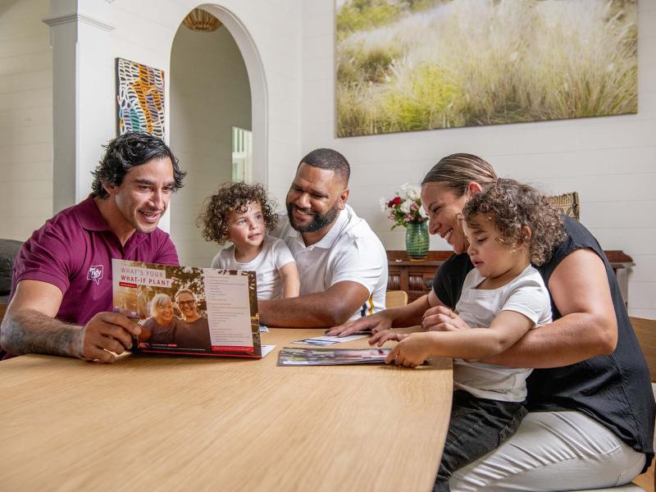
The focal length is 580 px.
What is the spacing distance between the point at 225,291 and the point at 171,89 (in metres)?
4.94

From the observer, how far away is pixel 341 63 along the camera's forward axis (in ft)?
16.3

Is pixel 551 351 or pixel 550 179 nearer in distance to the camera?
pixel 551 351

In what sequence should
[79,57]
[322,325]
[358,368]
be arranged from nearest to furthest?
[358,368]
[322,325]
[79,57]

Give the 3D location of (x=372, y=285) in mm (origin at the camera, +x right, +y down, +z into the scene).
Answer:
(183, 163, 2391)

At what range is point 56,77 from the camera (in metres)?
3.04

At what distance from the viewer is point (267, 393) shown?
116 cm

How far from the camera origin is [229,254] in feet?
8.61

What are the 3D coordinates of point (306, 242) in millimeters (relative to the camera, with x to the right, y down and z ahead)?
(-99, -17, 2662)

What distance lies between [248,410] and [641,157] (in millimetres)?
4022

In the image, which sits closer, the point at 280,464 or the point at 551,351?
the point at 280,464

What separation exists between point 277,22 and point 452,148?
1.78 meters

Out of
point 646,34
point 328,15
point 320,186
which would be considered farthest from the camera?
point 328,15

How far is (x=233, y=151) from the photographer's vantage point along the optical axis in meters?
6.68

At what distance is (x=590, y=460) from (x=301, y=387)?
0.76m

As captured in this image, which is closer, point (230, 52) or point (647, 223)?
point (647, 223)

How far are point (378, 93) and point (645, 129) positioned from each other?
6.60 ft

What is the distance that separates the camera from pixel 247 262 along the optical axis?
8.16 ft

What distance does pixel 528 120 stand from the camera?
4.39m

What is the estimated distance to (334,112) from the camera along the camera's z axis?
5.04 meters

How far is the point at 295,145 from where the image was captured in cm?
512

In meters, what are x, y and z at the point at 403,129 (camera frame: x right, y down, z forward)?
(0.61, -0.95, 4.76)

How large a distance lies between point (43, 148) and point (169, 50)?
8.83ft
